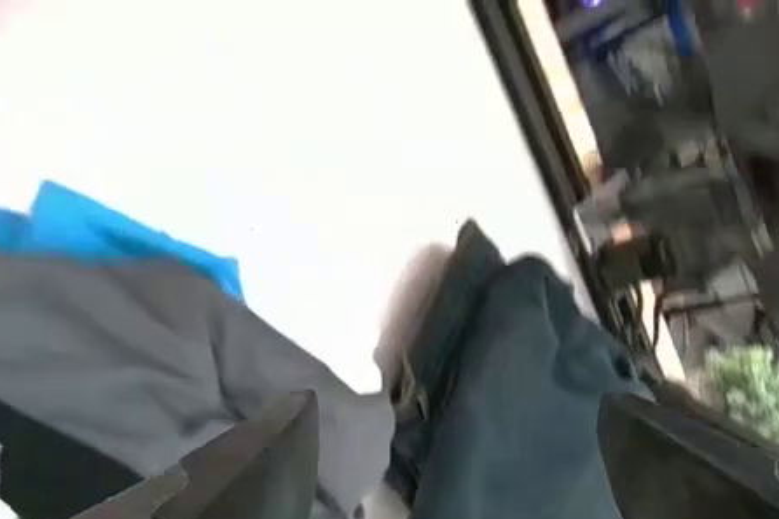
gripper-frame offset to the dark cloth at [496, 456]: 4.8 cm right, then 15.6 cm down, then 22.2 cm forward
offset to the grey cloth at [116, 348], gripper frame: 13.8 cm left, then 4.0 cm down, then 13.0 cm forward
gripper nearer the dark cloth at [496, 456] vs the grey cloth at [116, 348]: The grey cloth
